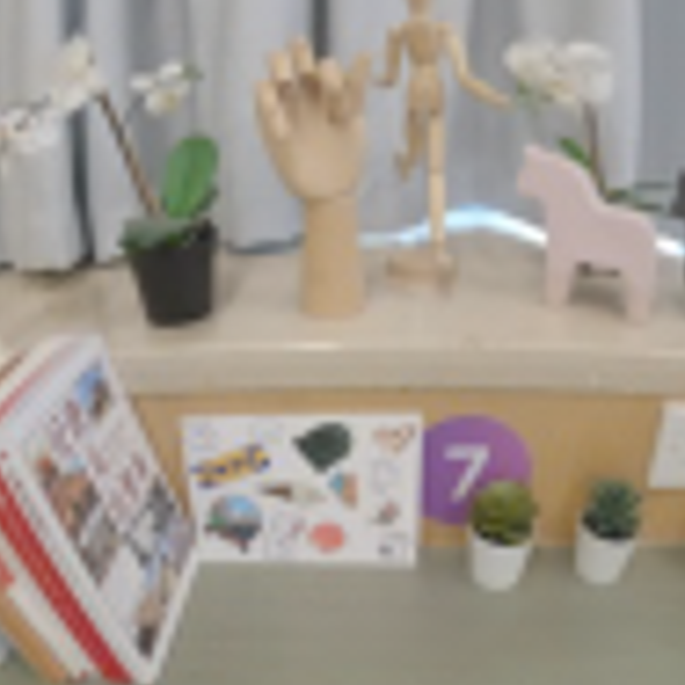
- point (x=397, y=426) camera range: 52.9 cm.
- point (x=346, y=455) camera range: 53.8 cm.
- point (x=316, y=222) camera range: 53.4 cm.
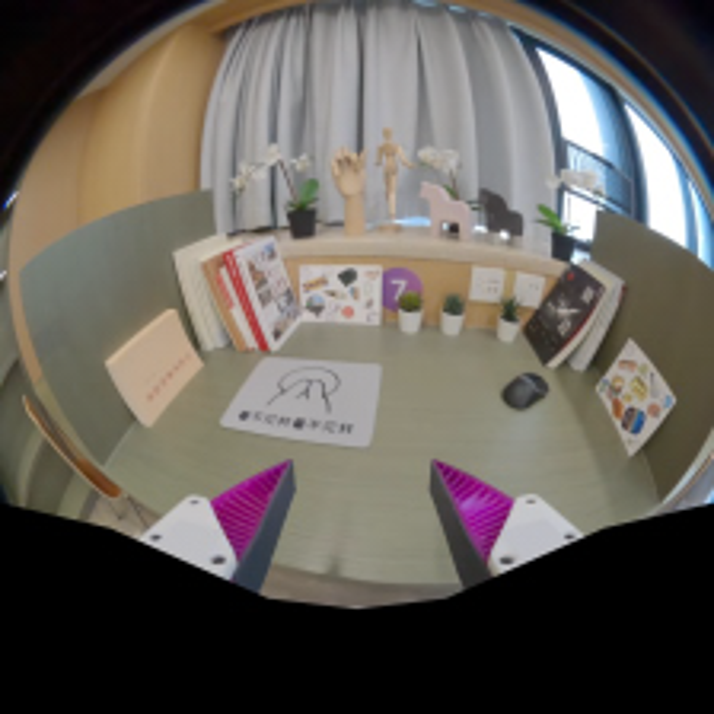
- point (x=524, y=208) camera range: 76.9 cm.
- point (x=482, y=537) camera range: 7.7 cm.
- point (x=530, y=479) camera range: 30.9 cm.
